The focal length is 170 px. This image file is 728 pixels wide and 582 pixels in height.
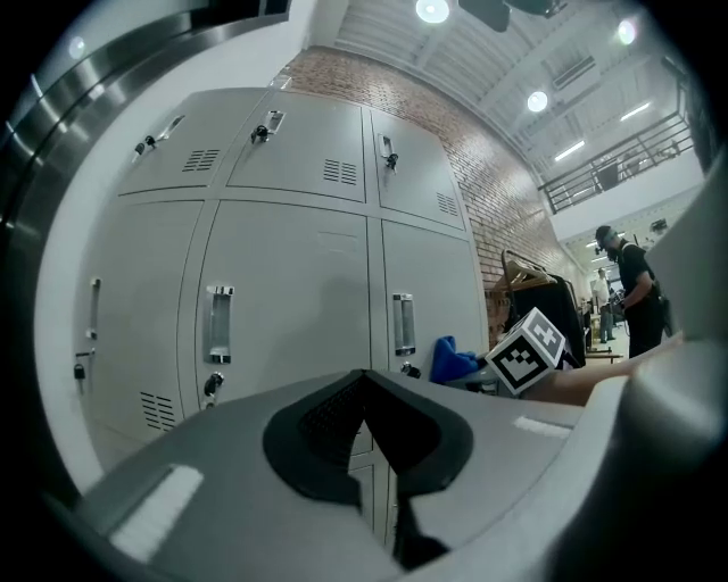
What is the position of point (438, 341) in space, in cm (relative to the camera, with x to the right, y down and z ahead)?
(13.9, 9.9, 30.1)

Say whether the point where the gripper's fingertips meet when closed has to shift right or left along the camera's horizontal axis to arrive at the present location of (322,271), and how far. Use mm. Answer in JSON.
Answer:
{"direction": "left", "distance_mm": 74}

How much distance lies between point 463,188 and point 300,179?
1758mm

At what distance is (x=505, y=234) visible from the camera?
5.111 ft

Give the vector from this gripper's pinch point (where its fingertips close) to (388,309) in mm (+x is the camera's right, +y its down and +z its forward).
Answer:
(33, -18, 180)

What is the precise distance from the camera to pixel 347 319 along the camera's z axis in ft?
0.862

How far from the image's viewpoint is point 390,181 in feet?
1.164

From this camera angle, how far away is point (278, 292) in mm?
235

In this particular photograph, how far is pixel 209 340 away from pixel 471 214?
1.815 m

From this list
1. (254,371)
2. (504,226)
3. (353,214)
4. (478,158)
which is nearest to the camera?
(254,371)

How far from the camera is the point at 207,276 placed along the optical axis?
0.201m

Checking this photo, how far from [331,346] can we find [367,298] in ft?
0.313

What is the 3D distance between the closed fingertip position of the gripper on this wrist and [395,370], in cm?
18.9

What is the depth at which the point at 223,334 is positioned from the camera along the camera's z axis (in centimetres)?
19.7

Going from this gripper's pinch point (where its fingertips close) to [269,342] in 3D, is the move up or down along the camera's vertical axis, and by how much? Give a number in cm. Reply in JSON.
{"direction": "down", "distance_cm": 2.2}

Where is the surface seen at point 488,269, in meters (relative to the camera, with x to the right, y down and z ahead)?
(1.043, -0.161, 1.261)

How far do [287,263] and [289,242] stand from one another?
1.36 inches

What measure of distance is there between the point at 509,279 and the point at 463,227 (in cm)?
78.5

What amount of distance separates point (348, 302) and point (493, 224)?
194.9cm

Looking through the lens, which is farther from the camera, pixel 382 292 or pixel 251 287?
pixel 382 292

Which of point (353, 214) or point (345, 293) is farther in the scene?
point (353, 214)

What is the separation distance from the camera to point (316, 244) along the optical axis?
26.8 centimetres

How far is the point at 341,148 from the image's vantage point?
0.328 m

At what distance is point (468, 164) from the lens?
1610mm

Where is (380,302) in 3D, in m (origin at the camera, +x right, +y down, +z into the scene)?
(0.027, 0.024, 0.287)

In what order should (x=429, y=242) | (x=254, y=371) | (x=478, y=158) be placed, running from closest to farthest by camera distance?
1. (x=254, y=371)
2. (x=429, y=242)
3. (x=478, y=158)

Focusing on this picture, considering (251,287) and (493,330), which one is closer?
(251,287)
